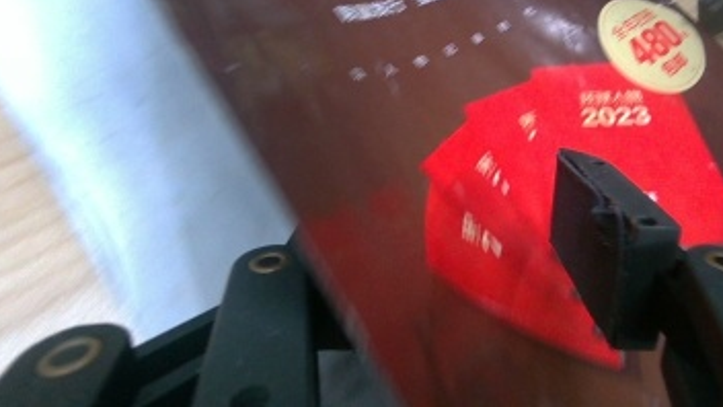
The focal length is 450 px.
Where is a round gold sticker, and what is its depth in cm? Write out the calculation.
Pixel: (650, 38)
Endpoints: (598, 28), (705, 63)
Size in the image = sqrt((705 - 598)^2 + (63 - 28)^2) = 113 px
Real size ≈ 4.4 cm
Depth = focal length * real size / size in the image = 450 * 4.4 / 113 = 17.5 cm
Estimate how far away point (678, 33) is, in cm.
17.0
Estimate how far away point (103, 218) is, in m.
0.109
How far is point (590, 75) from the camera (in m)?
0.154
